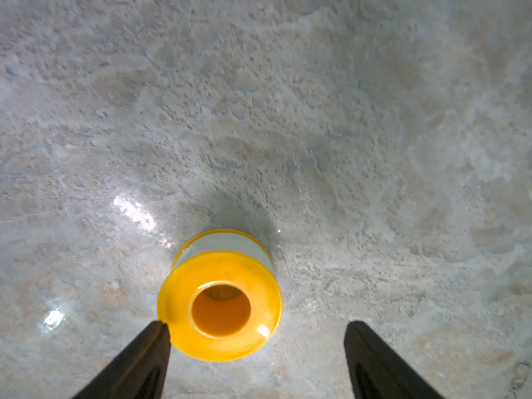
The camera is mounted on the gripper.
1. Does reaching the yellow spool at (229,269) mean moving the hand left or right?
left
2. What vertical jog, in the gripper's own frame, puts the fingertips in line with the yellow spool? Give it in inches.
0.8 up
